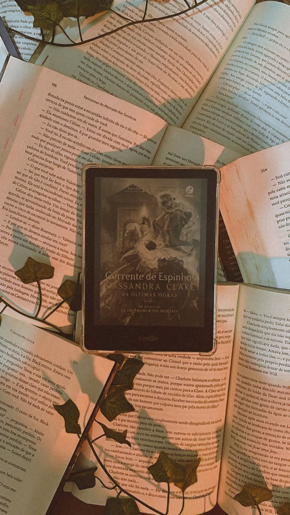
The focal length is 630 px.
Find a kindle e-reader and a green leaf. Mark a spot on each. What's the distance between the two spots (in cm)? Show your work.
Kindle e-reader: at (148, 258), depth ~ 59.4 cm
Green leaf: at (35, 271), depth ~ 59.8 cm
Gap across the image ~ 10.9 cm
Depth gap = 59.8 - 59.4 = 0.4 cm
Straight-line distance = sqrt(gap across the image**2 + depth gap**2) = sqrt(10.9**2 + 0.4**2) = 10.9 cm
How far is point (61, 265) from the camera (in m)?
0.606
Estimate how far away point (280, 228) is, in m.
0.604
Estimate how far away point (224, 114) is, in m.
0.619
